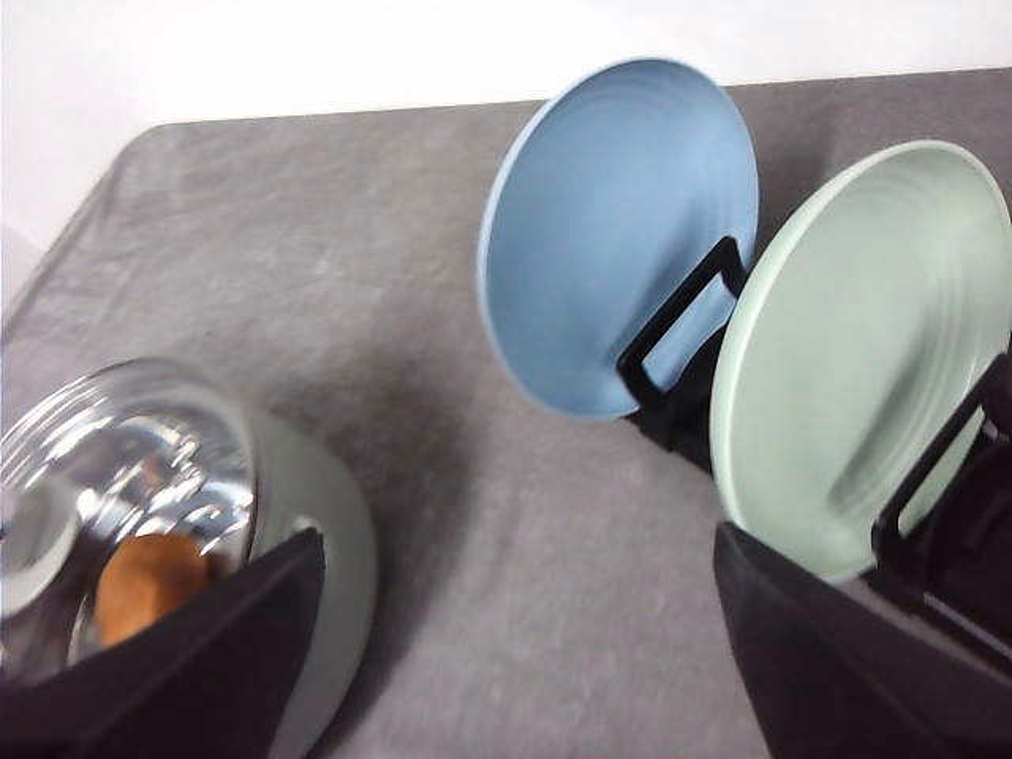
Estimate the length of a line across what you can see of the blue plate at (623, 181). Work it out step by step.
Physical span: about 19.3 cm
Opposite edges: (506, 364), (720, 88)
Span in the image = sqrt((720 - 506)^2 + (364 - 88)^2) = 349 px
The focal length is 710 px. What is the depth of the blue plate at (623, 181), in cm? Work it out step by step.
Depth = focal length * physical span / span in the image = 710 * 19.3 / 349 = 39.3 cm
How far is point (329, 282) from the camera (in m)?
0.649
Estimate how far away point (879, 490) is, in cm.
36.9
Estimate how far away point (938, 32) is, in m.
0.502
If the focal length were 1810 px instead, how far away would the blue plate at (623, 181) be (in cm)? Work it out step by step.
Depth = focal length * physical span / span in the image = 1810 * 19.3 / 349 = 100.1 cm
